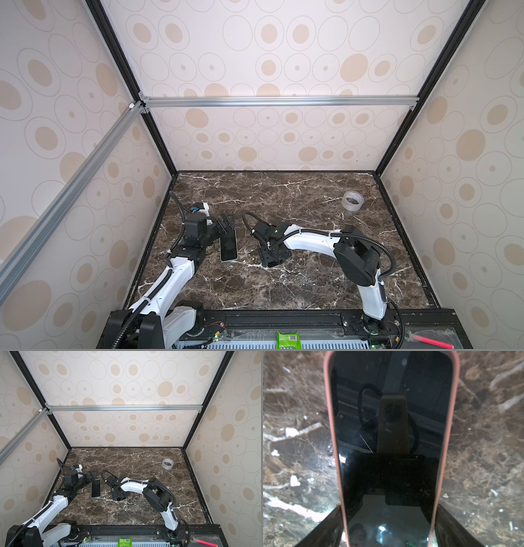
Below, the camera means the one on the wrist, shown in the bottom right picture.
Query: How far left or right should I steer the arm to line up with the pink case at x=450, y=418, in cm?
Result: Right 4.2 centimeters
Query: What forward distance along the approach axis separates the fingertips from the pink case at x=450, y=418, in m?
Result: Around 0.013 meters
